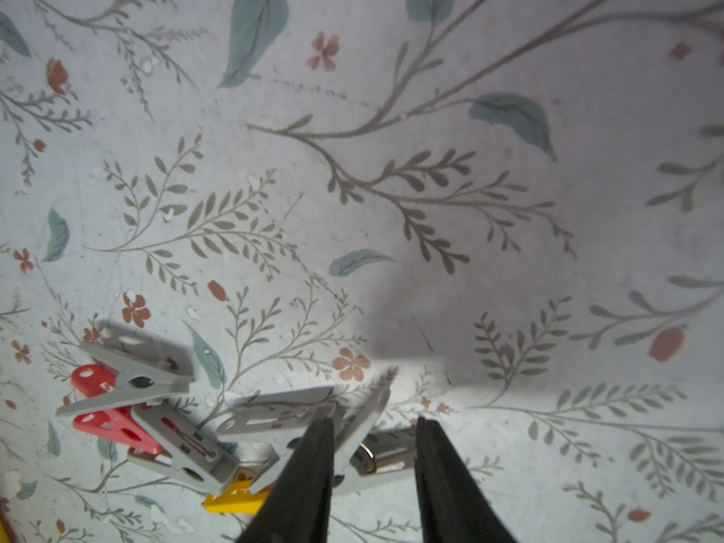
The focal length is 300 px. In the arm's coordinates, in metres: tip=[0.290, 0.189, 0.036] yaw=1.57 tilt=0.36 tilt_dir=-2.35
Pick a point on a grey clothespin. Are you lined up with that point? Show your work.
Grey clothespin: at (360, 429)
Where the gripper would land: (390, 396)
Offset right in the picture ≈ -0.009 m
Offset up in the picture ≈ -0.010 m
Picture right, in the arm's axes = (cos(yaw), sin(yaw)) = (cos(1.57), sin(1.57)) = (0.001, 1.000)
Picture up, in the arm's axes = (-sin(yaw), cos(yaw)) = (-1.000, 0.001)
Move = offset right · picture right + offset up · picture up = -0.009 · (0.001, 1.000) + (-0.010) · (-1.000, 0.001) = (0.010, -0.009) m
Goal = tip + move = (0.290, 0.189) + (0.010, -0.009) = (0.300, 0.180) m
Length of the move = √(0.010² + (-0.009)²) = 0.013 m
Lined up (within 0.02 m)? 0.013 < 0.02, so yes
